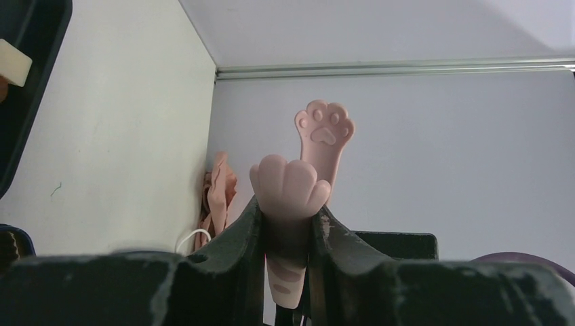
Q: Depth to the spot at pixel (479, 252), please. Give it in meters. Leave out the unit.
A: 0.661
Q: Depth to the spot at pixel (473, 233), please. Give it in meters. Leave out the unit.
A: 0.673
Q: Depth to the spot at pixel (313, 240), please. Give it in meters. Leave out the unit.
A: 0.105
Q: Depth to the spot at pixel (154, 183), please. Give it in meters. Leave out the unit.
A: 0.469
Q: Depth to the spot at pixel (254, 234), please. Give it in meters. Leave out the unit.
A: 0.095
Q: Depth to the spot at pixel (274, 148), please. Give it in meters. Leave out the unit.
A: 0.770
